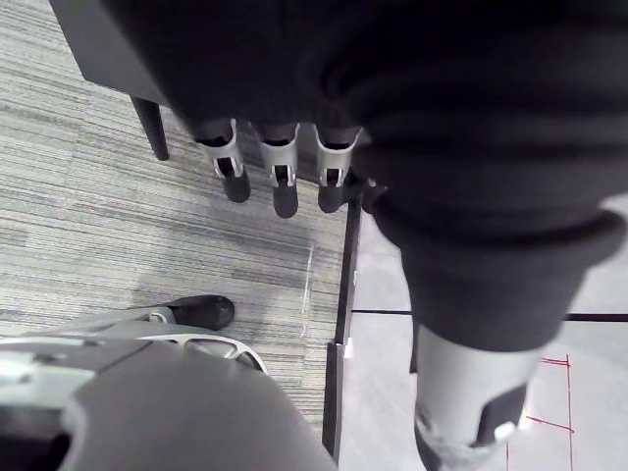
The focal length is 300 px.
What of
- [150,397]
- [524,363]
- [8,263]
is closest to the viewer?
[524,363]

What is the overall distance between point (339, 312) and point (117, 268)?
42.0cm

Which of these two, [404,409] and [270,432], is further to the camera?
[404,409]

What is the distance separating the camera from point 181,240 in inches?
20.98

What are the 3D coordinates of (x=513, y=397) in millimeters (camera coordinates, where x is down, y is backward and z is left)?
(41, -81, -52)

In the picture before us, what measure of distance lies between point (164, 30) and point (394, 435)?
0.57 metres

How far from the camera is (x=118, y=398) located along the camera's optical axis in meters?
0.11

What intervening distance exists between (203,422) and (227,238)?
47.9 cm

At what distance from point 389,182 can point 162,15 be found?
0.06 m

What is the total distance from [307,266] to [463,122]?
0.57 meters

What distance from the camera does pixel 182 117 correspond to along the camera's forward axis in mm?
97

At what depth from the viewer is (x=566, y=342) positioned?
0.28 meters

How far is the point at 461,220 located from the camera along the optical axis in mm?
61

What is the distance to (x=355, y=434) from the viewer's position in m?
0.59

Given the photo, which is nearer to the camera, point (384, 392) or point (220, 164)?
point (220, 164)

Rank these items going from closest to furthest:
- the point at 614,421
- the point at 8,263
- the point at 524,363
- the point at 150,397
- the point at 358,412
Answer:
the point at 524,363
the point at 150,397
the point at 614,421
the point at 8,263
the point at 358,412

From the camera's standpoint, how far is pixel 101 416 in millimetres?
100

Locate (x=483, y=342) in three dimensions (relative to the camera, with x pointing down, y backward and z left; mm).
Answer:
(23, -69, -37)

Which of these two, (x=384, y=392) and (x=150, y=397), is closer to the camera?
(x=150, y=397)

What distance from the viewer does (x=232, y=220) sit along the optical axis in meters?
0.57

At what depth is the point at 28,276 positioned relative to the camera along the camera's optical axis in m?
0.45

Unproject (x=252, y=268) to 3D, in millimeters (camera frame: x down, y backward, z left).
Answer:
(46, -575, 135)

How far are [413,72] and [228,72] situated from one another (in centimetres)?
4.7
